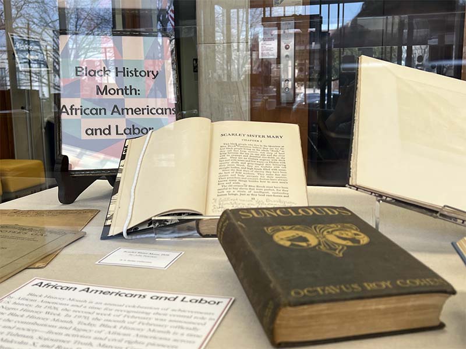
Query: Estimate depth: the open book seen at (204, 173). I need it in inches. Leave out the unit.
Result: 31.0
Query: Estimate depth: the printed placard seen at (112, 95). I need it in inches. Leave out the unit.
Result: 38.9
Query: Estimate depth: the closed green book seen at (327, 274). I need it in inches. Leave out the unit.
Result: 21.3
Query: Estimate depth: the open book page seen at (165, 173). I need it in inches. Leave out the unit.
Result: 31.2
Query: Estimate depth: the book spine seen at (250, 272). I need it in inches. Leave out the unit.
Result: 22.0
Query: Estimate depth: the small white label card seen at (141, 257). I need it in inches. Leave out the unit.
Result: 27.9
